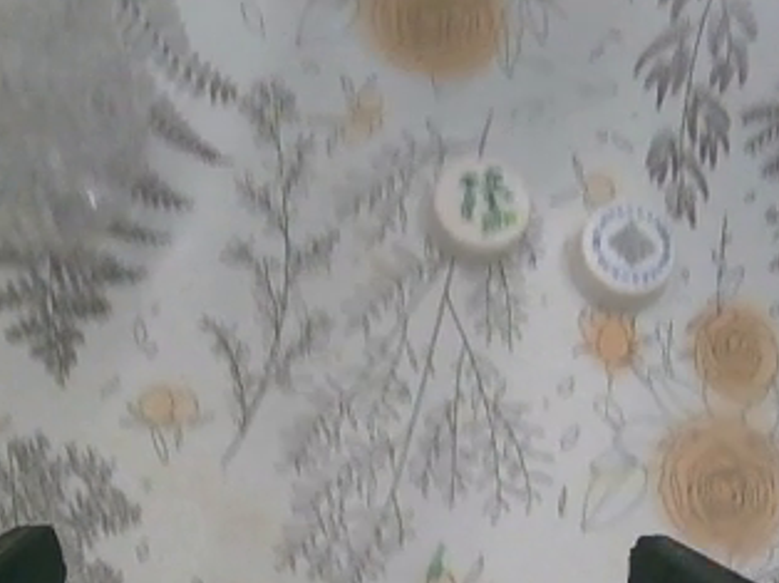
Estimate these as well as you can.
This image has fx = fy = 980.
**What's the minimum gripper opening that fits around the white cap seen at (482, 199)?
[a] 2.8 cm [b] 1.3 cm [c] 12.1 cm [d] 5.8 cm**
a

